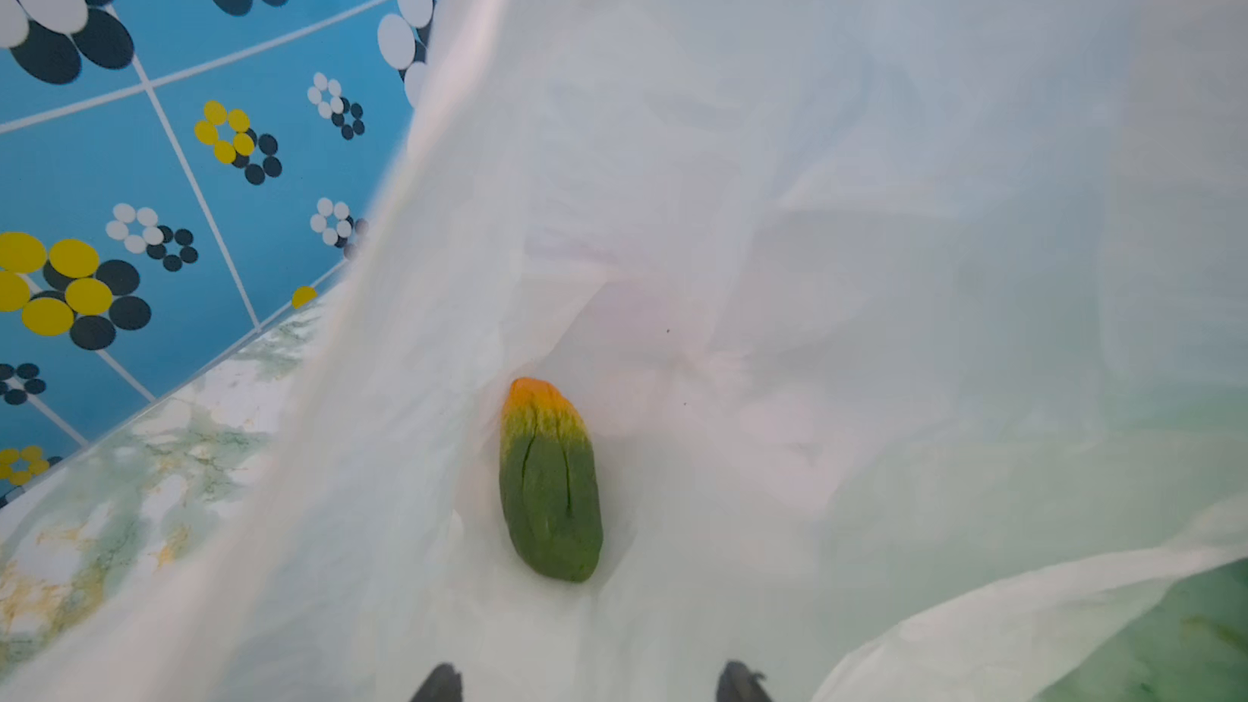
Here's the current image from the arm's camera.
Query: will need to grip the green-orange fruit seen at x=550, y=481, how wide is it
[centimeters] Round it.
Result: roughly 5 centimeters
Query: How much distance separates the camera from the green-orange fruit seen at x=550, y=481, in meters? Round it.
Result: Its depth is about 0.26 meters.
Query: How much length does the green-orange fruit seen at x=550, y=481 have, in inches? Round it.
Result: About 4 inches, I think.
